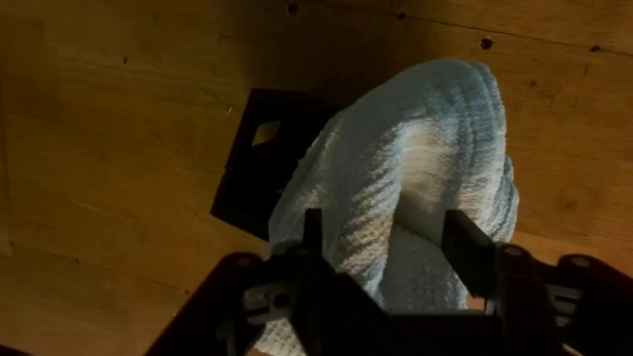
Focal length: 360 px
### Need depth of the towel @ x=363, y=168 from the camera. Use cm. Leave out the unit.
15.6

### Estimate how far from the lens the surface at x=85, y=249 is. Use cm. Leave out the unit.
41.0

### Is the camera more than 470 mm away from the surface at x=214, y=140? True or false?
False.

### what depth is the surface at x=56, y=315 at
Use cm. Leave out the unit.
44.2

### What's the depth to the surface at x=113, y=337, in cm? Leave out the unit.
43.2

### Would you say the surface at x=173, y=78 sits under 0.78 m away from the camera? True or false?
True.

